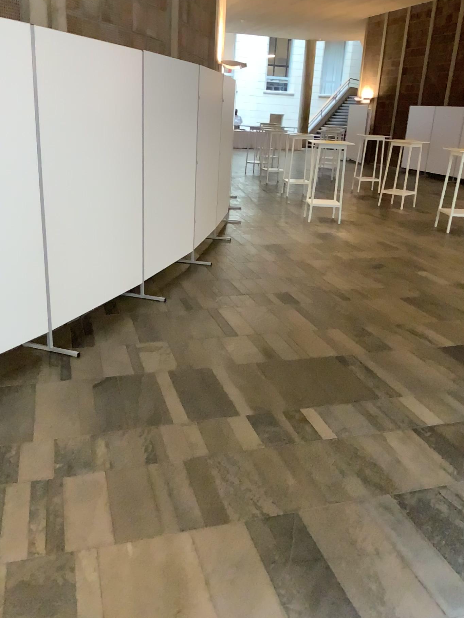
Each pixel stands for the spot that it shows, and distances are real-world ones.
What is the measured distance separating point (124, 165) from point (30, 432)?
216 cm

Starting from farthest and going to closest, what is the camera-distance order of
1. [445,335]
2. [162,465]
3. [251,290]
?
[251,290]
[445,335]
[162,465]

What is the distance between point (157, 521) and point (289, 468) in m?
0.68

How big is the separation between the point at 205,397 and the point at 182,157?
8.75 feet

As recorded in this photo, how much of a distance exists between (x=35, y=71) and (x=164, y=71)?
5.43 ft

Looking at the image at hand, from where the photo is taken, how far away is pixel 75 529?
2.10 meters

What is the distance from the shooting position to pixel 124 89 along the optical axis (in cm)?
387

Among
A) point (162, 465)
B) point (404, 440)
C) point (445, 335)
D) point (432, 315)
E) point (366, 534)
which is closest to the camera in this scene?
point (366, 534)

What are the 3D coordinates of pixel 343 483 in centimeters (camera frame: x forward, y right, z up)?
(244, 50, -78)

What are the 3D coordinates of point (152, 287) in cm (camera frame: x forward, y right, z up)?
(488, -72, 19)

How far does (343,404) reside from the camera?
123 inches

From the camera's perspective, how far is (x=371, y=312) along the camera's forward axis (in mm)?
4580

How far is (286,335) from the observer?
13.2 feet

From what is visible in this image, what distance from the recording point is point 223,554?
6.60ft

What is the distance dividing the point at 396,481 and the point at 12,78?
2794 mm

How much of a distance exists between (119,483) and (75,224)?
185 cm

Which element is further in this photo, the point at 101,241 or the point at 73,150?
the point at 101,241

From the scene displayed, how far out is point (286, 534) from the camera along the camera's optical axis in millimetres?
2125

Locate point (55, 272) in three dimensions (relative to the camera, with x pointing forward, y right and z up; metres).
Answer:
(3.44, -1.12, 0.23)

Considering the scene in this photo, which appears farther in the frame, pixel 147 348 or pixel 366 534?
pixel 147 348

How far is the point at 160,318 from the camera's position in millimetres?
4229

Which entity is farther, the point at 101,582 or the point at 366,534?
the point at 366,534

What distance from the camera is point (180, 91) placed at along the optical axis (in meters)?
4.71
